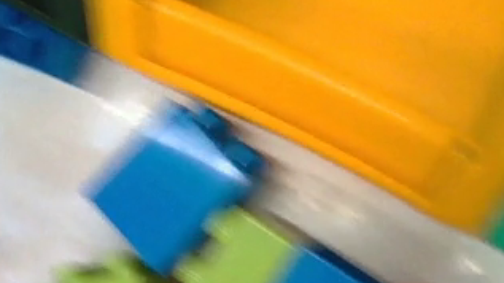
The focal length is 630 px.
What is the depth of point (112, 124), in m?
0.22
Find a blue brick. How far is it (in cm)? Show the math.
Location: (185, 169)
Endpoints: (122, 235), (228, 129)
Span in pixels = sqrt((228 - 122)^2 + (235 - 129)^2) = 150 px
True span ≈ 4.3 cm
Depth = focal length * true span / span in pixels = 630 * 4.3 / 150 = 18.1 cm
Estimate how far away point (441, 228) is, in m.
0.20
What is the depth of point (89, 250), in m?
0.21
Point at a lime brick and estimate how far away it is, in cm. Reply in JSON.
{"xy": [228, 280], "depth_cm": 17.4}
